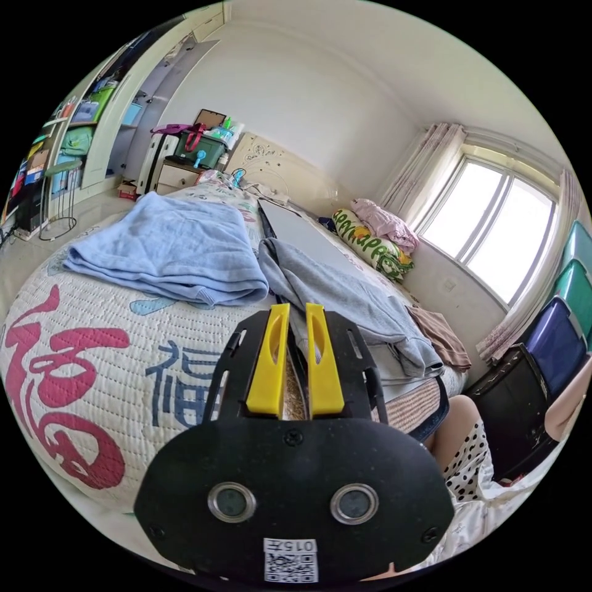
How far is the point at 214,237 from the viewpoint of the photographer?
0.335 metres

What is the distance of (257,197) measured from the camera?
5.233 ft

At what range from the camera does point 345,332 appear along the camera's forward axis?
0.094 metres

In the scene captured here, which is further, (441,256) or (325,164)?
(325,164)

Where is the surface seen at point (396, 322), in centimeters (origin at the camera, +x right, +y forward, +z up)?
(28.5, 45.5, -6.2)

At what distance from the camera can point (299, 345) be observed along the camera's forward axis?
265mm

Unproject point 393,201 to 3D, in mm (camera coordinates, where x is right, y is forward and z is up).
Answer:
(1462, 2173, 1537)

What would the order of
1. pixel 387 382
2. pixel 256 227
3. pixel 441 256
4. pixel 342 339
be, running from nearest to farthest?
pixel 342 339 → pixel 387 382 → pixel 256 227 → pixel 441 256

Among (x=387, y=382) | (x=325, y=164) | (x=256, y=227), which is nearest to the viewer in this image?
(x=387, y=382)

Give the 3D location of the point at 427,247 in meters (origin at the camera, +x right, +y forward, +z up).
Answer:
(1.590, 1.726, 0.665)

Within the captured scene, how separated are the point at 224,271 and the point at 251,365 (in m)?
0.248

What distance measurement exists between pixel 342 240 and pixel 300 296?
2.020 m

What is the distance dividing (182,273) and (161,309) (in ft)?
0.209

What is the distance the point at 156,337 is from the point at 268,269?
276 millimetres

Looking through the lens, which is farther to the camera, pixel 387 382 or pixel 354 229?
pixel 354 229

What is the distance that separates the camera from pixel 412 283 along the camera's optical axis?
1881 millimetres

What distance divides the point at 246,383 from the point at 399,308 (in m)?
0.737

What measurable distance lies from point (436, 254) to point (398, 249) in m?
0.527

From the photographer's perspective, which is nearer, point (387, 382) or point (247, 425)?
point (247, 425)

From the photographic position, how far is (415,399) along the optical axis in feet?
1.049

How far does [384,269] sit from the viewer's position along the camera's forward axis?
1.758m

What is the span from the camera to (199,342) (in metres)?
0.200

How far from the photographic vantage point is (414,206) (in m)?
1.883
